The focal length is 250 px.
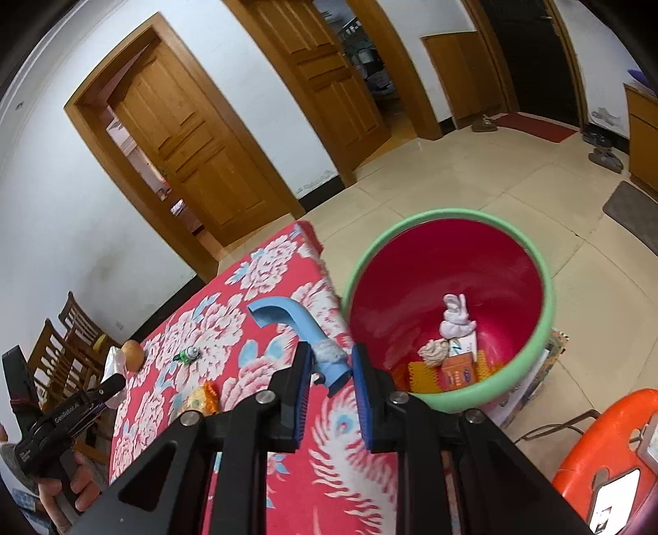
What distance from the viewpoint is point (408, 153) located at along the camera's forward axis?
5.748 ft

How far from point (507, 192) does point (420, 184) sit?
53.7 centimetres

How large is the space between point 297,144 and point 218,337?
5.125ft

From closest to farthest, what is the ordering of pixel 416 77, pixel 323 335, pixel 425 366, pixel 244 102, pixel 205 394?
pixel 323 335, pixel 205 394, pixel 425 366, pixel 244 102, pixel 416 77

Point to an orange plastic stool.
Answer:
(609, 457)

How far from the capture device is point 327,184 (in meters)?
1.737

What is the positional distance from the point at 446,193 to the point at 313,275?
119.8cm

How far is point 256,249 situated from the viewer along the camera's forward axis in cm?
46.5

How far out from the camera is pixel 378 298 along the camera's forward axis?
1.148 feet

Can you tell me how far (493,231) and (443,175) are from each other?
1.324m

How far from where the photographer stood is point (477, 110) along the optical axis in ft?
5.144

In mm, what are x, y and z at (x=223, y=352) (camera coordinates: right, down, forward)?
(-141, 87, 305)

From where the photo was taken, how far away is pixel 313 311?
10.71 inches

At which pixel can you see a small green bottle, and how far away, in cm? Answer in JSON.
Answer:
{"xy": [187, 355], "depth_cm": 31.5}

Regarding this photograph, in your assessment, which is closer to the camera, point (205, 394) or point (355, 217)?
point (205, 394)

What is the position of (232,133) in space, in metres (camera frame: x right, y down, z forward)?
(-0.694, -1.095, 1.468)

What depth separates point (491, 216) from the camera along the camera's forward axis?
246 millimetres

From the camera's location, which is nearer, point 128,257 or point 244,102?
point 244,102

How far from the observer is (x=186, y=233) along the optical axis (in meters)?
1.790
